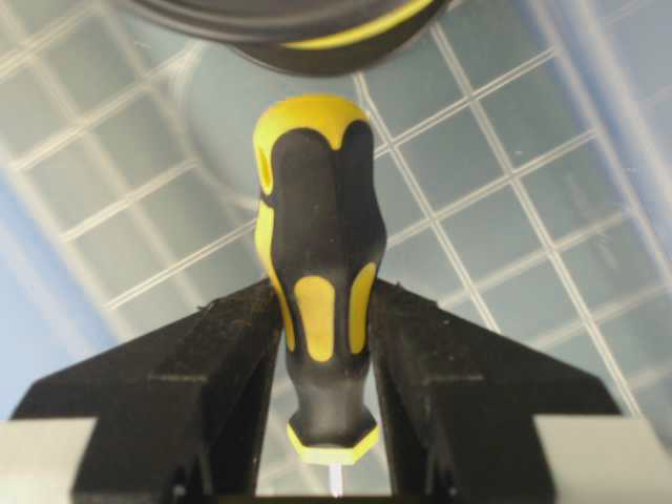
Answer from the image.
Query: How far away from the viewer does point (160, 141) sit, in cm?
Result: 20.2 centimeters
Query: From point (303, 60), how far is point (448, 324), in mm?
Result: 102 millimeters
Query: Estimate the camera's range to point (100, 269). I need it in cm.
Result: 21.7 centimeters
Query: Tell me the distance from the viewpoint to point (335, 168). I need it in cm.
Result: 11.4 centimeters
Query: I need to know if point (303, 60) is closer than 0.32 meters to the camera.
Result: Yep
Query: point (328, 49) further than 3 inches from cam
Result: Yep
